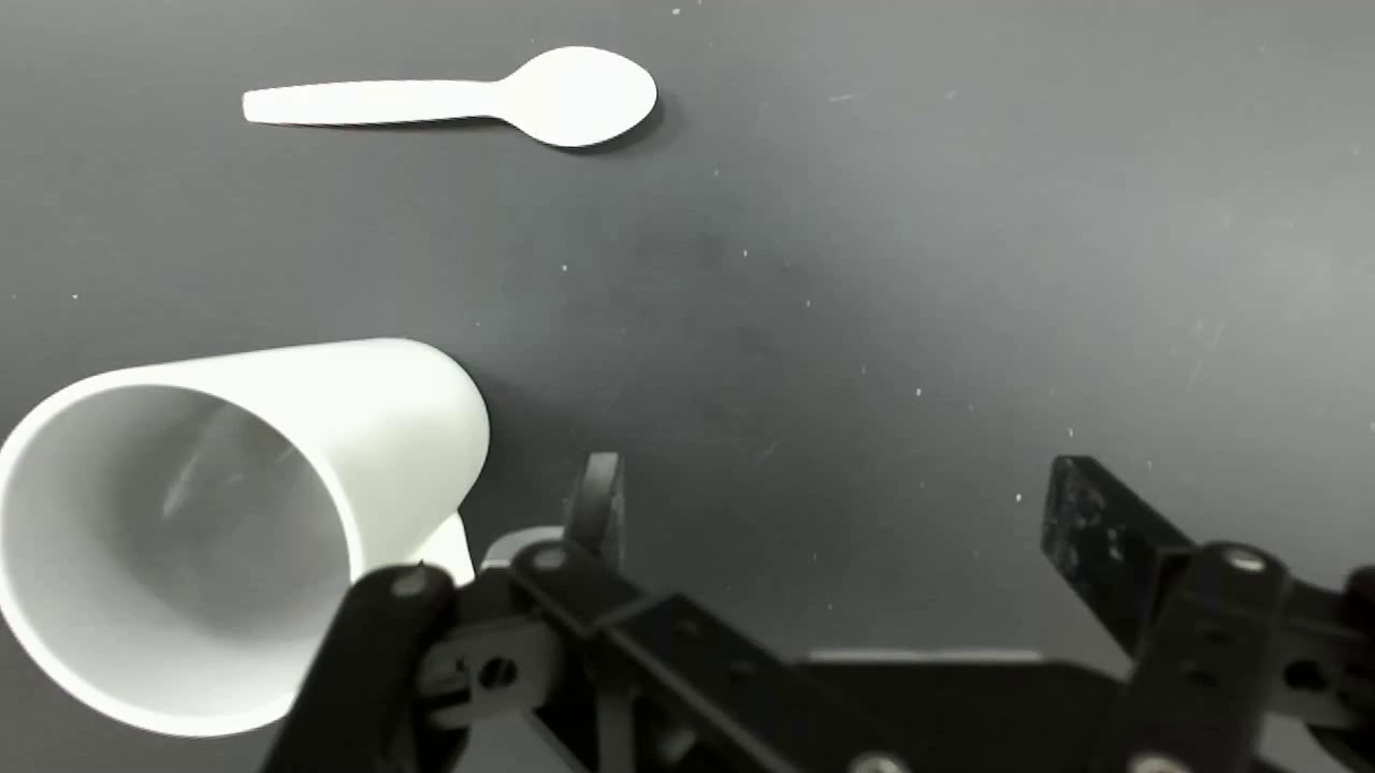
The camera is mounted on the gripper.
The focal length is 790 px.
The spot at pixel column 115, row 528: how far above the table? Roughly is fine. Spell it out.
ten centimetres

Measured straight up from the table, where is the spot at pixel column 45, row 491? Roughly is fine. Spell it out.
twelve centimetres

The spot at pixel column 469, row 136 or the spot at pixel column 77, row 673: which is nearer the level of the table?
the spot at pixel column 469, row 136

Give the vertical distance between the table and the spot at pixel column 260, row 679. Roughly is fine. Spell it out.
eleven centimetres

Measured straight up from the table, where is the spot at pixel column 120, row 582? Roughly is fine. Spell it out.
ten centimetres

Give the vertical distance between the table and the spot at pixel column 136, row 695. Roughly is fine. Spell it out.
twelve centimetres

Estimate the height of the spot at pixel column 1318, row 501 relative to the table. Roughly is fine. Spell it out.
zero centimetres

